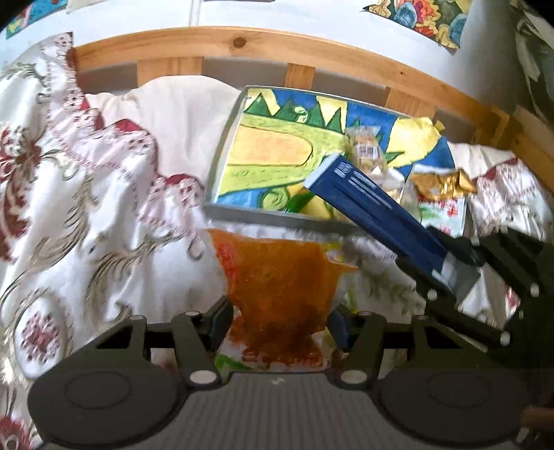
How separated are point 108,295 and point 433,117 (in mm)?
597

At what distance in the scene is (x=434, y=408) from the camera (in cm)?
4.1

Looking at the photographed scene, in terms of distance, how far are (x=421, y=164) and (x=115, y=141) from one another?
0.450 metres

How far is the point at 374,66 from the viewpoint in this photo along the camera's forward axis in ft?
1.121

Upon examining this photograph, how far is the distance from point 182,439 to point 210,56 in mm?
456

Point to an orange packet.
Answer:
(277, 284)

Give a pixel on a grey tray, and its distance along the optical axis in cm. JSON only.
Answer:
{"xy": [222, 152], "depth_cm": 31.2}

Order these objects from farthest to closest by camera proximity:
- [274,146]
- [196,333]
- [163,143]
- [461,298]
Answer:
[274,146] → [163,143] → [461,298] → [196,333]

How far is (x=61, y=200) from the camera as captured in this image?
0.209m

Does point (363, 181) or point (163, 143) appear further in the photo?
point (163, 143)

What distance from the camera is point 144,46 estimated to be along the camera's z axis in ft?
0.947

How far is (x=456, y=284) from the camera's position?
16.1cm

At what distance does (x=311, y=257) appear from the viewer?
0.137 metres

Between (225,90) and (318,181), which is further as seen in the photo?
(225,90)

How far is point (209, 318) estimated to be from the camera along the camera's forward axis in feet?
0.344

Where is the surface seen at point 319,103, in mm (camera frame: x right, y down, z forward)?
(68, -229, 384)

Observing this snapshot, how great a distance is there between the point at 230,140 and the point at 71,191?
222 mm

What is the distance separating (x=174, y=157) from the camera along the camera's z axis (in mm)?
315

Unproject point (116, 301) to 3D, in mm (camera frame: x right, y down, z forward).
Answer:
(-150, 57, 199)
